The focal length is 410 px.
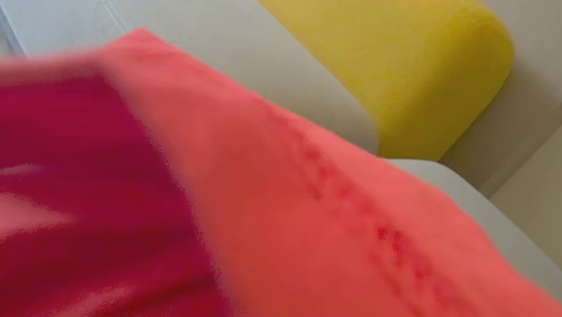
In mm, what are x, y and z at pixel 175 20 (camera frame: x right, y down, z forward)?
(-173, -228, 718)

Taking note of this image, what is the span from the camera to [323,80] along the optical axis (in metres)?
0.84

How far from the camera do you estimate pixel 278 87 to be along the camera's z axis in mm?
695

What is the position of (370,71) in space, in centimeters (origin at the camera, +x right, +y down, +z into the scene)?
(19.8, -19.1, 90.5)

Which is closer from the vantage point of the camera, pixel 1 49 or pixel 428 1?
pixel 428 1

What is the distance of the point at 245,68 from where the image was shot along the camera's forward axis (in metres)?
0.70

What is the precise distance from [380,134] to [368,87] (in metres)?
0.12

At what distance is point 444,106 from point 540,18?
0.34 m

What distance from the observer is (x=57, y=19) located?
2.474 feet

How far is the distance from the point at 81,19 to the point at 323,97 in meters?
0.41

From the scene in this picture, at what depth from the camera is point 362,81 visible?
91.6 cm

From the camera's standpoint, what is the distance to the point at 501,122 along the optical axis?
3.106 feet

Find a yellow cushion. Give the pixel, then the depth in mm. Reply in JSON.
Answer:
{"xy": [347, 13], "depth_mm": 964}

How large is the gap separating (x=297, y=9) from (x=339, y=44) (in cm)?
17.6

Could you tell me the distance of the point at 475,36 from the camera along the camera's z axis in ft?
2.52

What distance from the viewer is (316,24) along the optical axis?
1.02 metres
